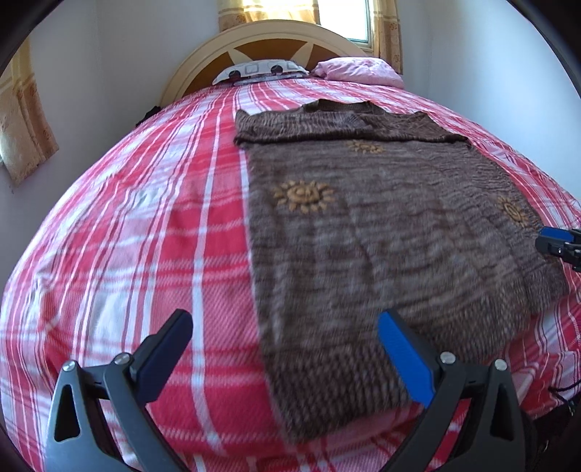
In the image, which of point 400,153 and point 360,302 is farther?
point 400,153

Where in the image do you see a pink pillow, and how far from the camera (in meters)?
[359,70], 1.033 meters

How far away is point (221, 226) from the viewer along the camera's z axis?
183 millimetres

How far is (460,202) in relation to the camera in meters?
0.177

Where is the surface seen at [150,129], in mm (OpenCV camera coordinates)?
(-437, -385, 552)

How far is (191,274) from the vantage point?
150mm

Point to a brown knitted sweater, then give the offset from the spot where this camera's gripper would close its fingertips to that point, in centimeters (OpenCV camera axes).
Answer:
(381, 232), offset (7.4, -4.6, 2.8)

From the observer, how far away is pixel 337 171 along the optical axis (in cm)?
22.5

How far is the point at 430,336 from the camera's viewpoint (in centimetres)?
10.2

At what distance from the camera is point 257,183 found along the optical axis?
21.5 cm

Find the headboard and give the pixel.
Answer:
(261, 40)

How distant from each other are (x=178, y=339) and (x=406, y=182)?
0.243m

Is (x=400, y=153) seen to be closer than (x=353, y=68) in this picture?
Yes

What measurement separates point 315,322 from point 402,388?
0.063m

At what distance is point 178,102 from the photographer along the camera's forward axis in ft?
3.391

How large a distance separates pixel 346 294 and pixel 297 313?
31 millimetres

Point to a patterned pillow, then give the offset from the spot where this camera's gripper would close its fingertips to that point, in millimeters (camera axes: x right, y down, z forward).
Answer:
[261,70], offset (-149, -1182, 972)

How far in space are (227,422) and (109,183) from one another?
1.320 feet

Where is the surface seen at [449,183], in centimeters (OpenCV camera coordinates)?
(19.6, -7.5, 20.2)

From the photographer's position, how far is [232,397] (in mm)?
92

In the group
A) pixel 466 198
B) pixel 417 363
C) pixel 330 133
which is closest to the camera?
pixel 417 363
